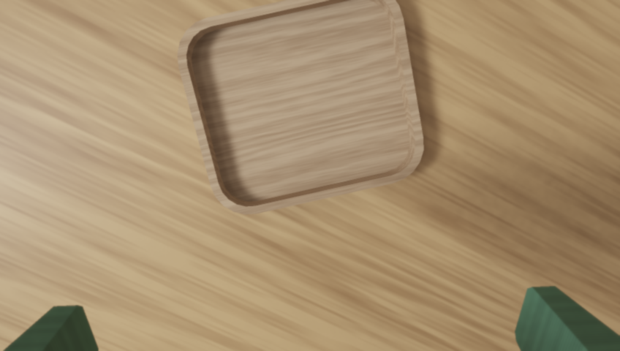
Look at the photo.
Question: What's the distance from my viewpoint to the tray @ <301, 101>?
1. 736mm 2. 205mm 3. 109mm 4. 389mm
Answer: 2.

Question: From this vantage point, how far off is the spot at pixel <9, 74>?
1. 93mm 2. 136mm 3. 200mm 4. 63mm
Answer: 3.

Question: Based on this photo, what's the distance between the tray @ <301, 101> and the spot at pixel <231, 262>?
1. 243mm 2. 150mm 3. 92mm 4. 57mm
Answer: 3.

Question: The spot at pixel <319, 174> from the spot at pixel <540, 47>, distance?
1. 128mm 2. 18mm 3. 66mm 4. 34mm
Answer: 1.

